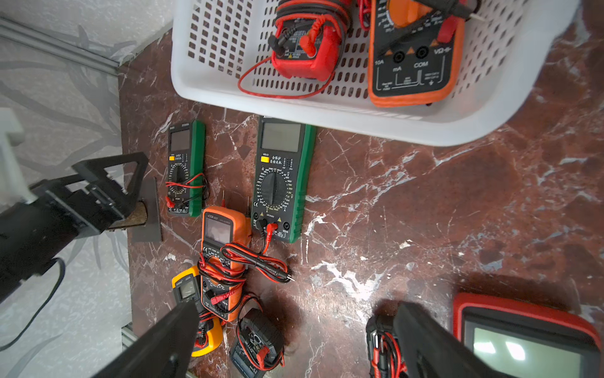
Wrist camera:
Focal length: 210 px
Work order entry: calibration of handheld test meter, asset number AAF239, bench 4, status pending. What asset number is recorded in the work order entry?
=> The recorded asset number is AAF239.
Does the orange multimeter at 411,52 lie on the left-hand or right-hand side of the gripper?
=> Right.
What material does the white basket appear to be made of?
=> The white basket appears to be made of plastic.
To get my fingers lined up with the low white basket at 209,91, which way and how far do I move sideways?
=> Left 3.9 in.
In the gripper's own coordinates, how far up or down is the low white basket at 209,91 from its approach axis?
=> Up 2.9 in.
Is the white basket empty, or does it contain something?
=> The white basket contains some devices with cables.
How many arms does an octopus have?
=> An octopus has eight arms.
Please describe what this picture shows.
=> The picture shows several handheld multimeters in green, orange, yellow and other colours on a reddish-brown, marble-patterned surface, with a white perforated basket holding more of them.
